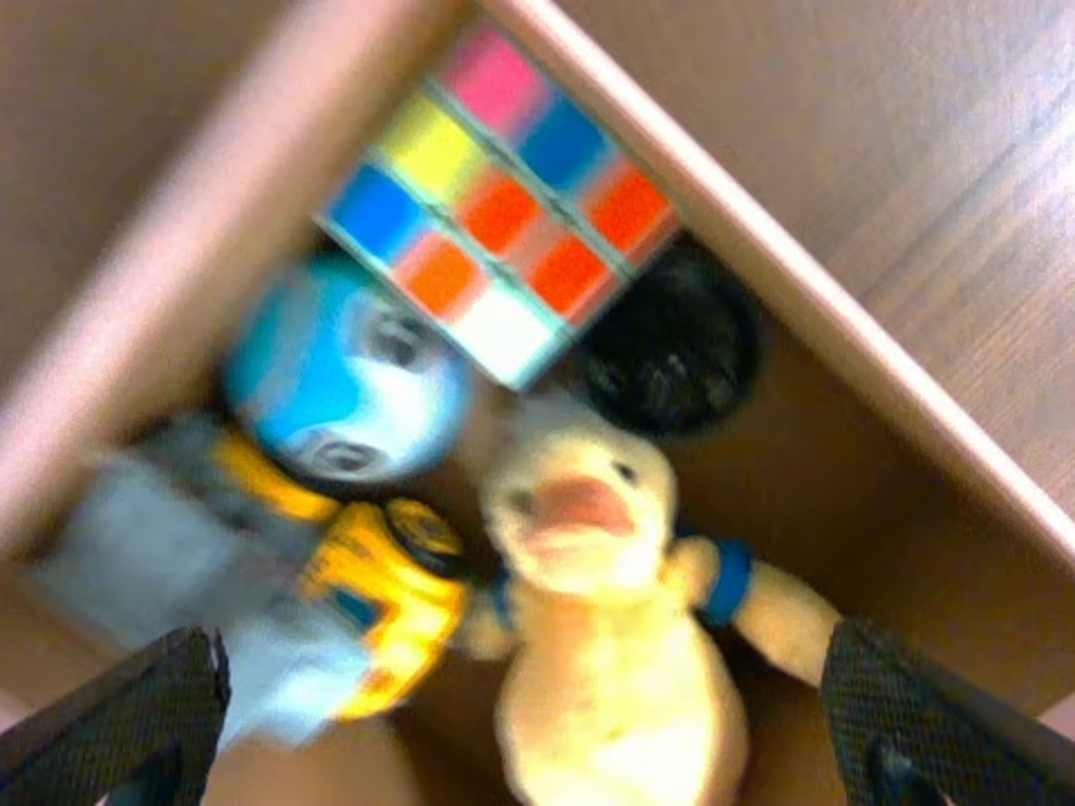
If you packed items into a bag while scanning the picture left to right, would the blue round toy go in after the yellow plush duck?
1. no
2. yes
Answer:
1. no
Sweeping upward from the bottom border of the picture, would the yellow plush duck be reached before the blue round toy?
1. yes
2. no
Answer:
1. yes
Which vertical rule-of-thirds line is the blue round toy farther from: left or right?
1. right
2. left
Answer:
1. right
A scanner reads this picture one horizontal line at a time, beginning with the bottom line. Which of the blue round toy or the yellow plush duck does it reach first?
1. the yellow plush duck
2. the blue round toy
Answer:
1. the yellow plush duck
